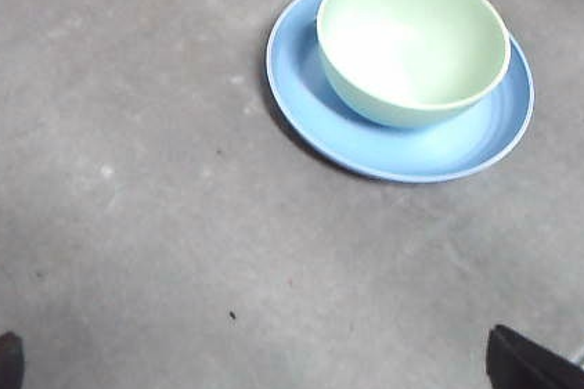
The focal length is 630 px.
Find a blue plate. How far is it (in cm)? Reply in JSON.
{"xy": [455, 147], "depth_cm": 46.3}
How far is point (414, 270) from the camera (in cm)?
41.5
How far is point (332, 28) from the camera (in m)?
0.48
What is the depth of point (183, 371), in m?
0.37
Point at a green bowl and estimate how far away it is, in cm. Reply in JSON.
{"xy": [415, 50], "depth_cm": 50.8}
